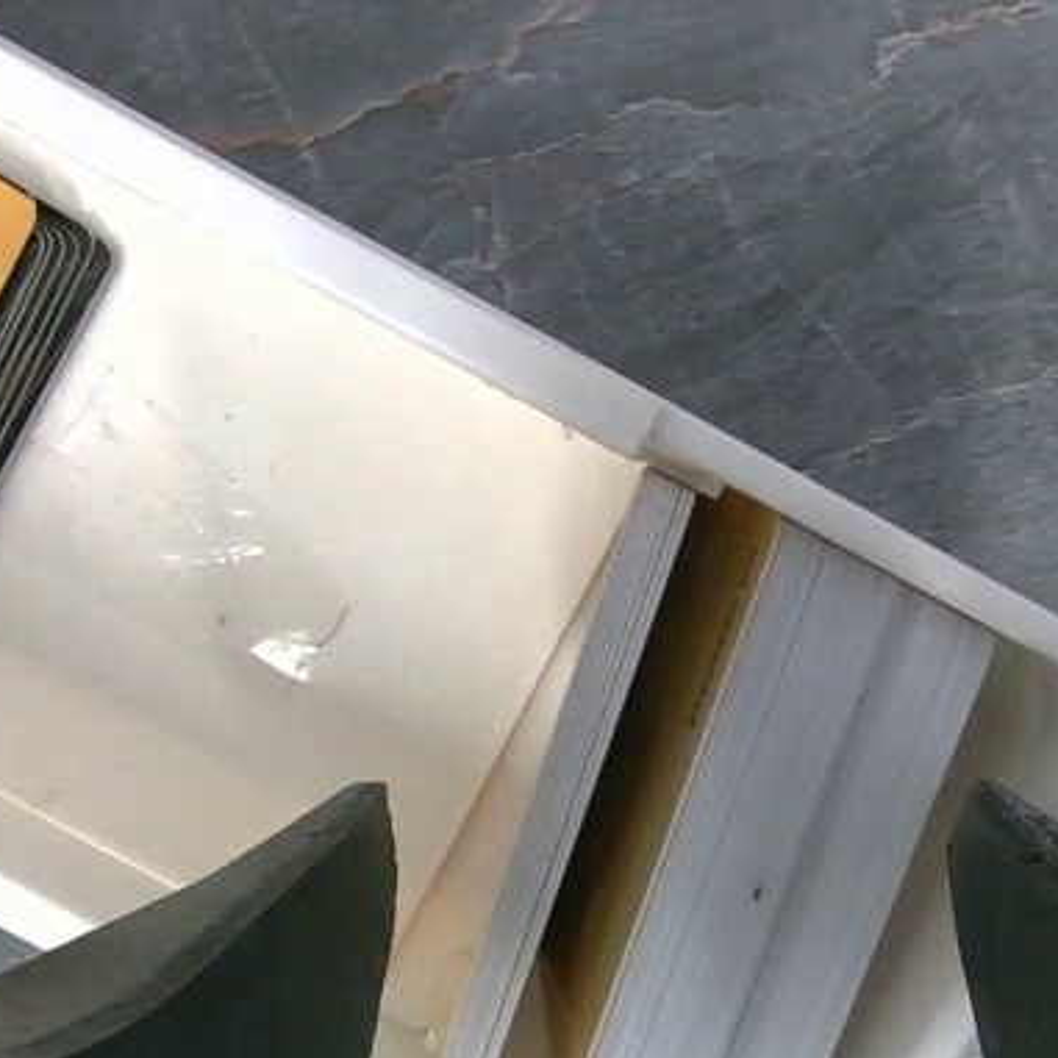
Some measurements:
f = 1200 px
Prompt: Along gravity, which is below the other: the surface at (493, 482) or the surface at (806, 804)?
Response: The surface at (493, 482) is lower.

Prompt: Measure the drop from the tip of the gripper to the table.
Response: I'd estimate 5.8cm.

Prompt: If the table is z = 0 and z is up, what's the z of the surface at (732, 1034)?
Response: It's 5.6cm up.

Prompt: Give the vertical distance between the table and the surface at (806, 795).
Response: It's 5.5cm up.

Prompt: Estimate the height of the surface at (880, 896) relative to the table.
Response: It's 5.6cm up.

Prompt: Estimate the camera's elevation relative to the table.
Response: It's 20.2cm up.

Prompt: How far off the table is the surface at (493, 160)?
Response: It's 0.0cm up.

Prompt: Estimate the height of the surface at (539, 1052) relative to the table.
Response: Its height is 4.9cm.

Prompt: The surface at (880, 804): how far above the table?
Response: It's 5.5cm up.

